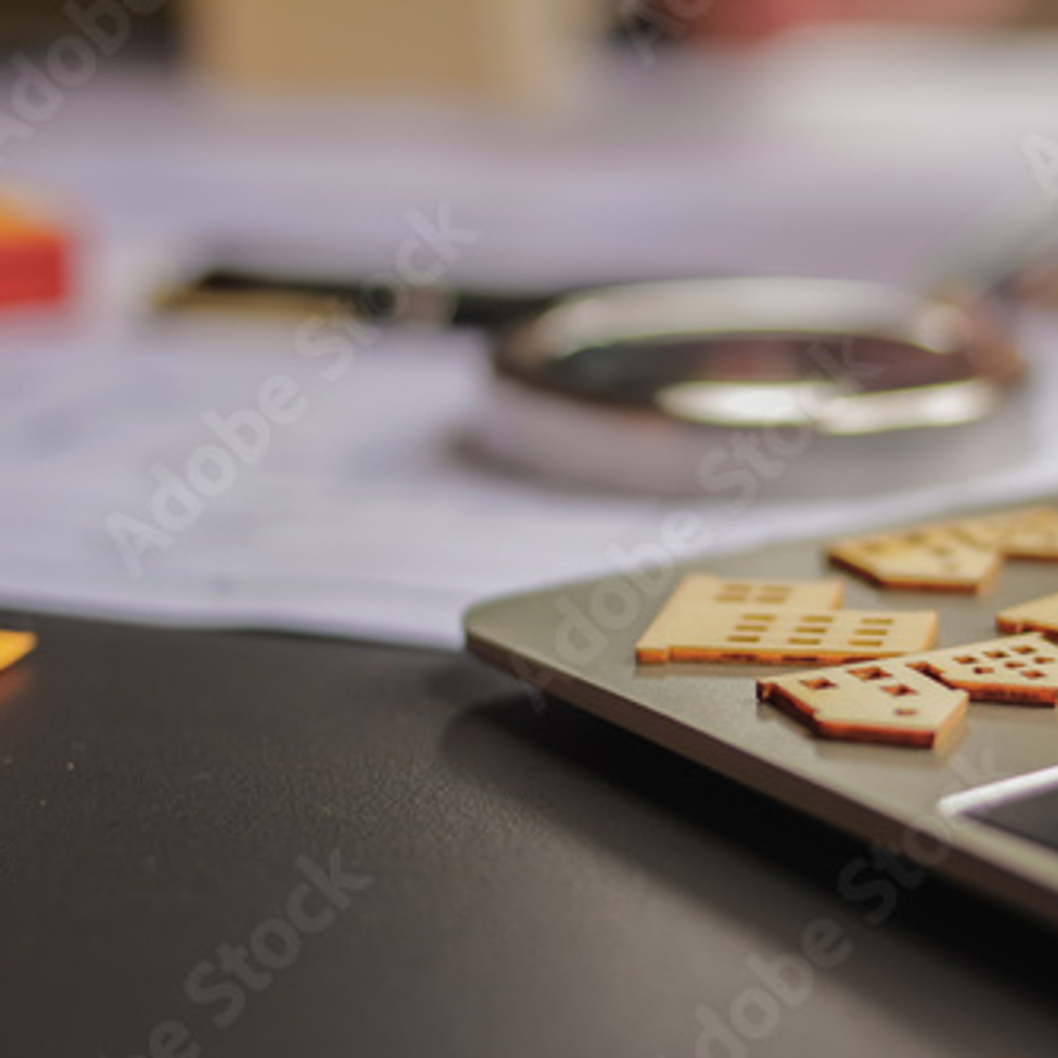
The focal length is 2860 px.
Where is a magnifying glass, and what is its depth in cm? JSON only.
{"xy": [710, 379], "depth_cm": 39.1}
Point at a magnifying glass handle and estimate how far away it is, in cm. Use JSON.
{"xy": [354, 300], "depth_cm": 47.2}
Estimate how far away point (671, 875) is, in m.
0.28
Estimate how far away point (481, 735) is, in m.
0.30
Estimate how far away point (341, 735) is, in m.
0.30
